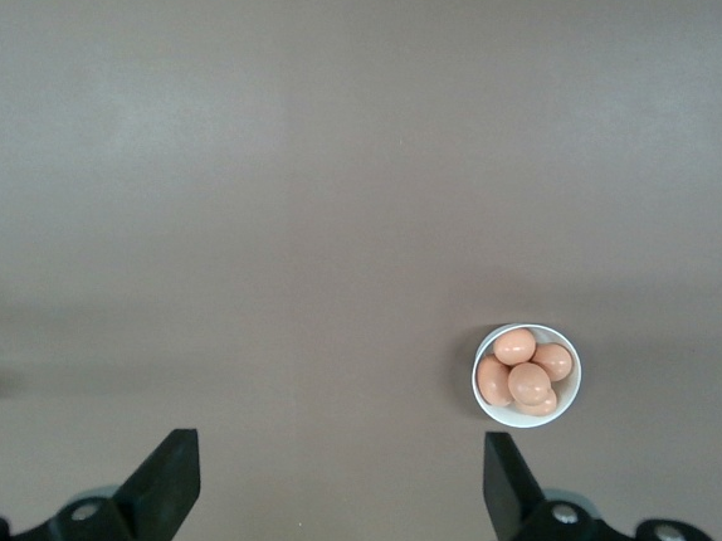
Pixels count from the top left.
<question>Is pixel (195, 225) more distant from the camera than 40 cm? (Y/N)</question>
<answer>Y.</answer>
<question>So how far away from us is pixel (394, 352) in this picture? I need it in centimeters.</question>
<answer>Roughly 57.0 cm.</answer>
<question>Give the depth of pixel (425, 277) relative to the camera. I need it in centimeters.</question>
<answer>55.3 cm, roughly.</answer>
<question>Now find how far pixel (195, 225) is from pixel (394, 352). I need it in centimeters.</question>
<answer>~27.0 cm</answer>
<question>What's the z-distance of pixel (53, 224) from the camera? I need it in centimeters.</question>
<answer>Pixel (53, 224) sits about 56.2 cm away.</answer>
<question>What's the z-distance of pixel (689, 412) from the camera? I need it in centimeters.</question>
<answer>Estimated at 56.5 cm.</answer>
